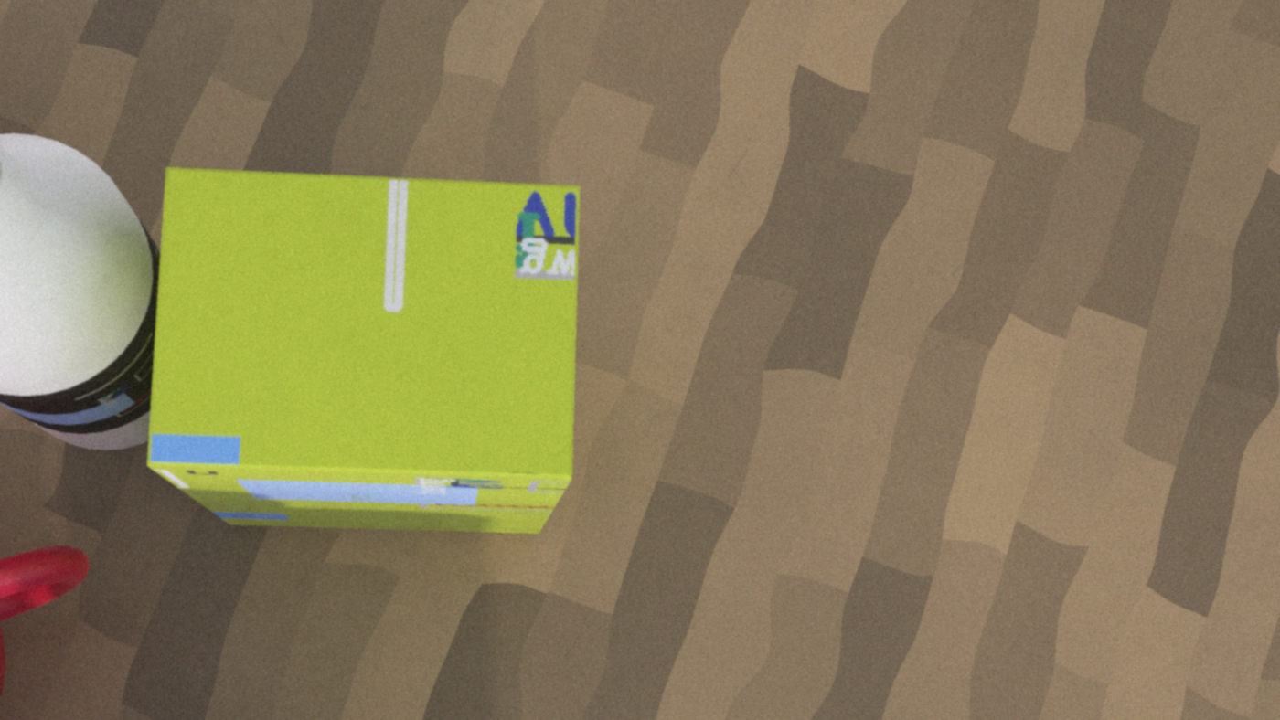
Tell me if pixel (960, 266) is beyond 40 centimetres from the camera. Yes.
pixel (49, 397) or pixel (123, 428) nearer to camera Pixel (49, 397).
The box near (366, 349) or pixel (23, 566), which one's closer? The box near (366, 349).
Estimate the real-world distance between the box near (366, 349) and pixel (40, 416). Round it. Around 13 centimetres.
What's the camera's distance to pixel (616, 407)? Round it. Around 61 centimetres.
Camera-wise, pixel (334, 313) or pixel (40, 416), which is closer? Pixel (334, 313).
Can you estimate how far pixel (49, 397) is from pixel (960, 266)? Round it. Around 29 centimetres.
